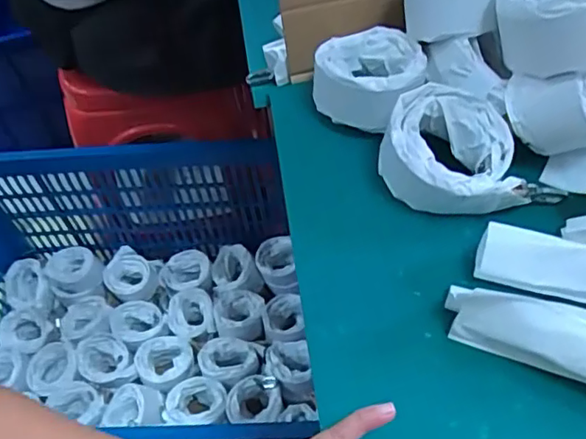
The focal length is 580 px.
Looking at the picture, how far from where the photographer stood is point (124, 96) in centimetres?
97.3

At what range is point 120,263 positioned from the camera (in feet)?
3.802

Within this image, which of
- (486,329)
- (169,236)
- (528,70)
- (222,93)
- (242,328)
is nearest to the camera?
(486,329)

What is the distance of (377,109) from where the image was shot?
477 mm

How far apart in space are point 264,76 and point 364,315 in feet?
0.906

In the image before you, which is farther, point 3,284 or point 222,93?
point 3,284

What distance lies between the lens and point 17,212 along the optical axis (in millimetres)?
1116

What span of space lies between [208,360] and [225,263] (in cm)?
20.2

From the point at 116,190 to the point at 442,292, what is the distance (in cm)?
78.0

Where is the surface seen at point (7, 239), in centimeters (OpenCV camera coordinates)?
(-57.9, 4.0, 117.0)

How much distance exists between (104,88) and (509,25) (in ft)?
2.360

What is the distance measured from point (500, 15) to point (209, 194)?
708 millimetres

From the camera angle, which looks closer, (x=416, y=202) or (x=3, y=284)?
(x=416, y=202)

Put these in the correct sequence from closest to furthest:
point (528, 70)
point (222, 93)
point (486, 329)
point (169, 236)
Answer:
1. point (486, 329)
2. point (528, 70)
3. point (222, 93)
4. point (169, 236)

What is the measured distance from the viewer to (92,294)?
3.775 feet

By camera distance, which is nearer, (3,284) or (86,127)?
(86,127)

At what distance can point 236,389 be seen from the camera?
3.333 ft

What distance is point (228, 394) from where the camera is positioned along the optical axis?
100.8 centimetres

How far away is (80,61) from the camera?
37.10 inches

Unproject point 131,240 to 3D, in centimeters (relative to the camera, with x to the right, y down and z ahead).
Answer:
(-33.5, 4.4, 119.7)

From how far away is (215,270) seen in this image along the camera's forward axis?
1171 millimetres

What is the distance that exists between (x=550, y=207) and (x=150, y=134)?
75.3cm

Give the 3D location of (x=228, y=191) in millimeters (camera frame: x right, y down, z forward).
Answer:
(-117, -52, 1051)
